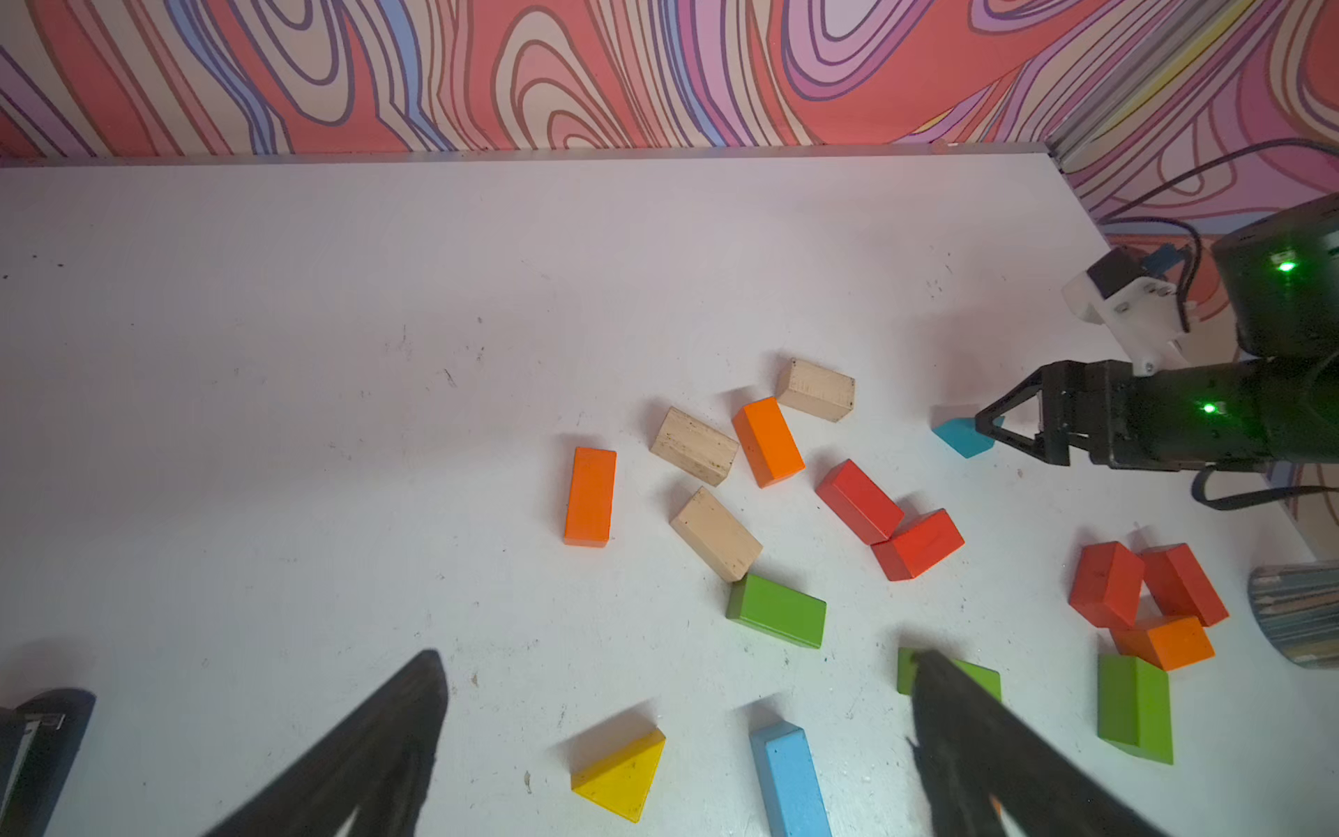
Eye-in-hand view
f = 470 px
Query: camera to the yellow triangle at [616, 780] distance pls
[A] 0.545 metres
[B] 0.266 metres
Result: B
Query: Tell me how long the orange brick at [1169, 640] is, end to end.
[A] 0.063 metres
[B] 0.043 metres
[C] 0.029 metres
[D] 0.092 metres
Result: A
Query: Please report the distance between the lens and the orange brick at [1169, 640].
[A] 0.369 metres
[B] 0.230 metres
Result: A
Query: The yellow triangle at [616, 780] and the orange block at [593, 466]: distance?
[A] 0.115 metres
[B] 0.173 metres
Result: B
